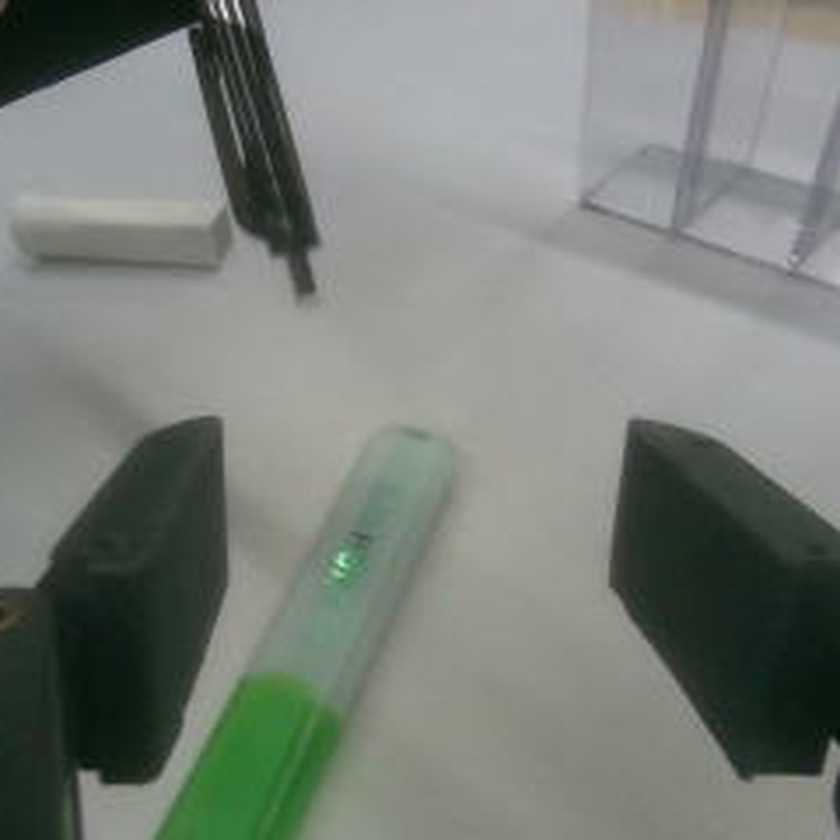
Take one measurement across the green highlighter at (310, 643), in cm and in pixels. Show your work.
Real size ≈ 2.4 cm
Edges: (272, 623), (368, 674)
Apparent size = √((368 − 272)² + (674 − 623)²) = 109 px
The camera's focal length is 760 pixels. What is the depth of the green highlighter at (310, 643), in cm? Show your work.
Depth = focal length × real size / apparent size = 760 × 2.4 / 109 = 16.7 cm
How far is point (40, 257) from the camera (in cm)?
32.4
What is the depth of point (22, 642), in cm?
6.2
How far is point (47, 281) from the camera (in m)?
0.31
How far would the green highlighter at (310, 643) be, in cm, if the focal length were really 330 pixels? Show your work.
Depth = focal length × real size / apparent size = 330 × 2.4 / 109 = 7.3 cm
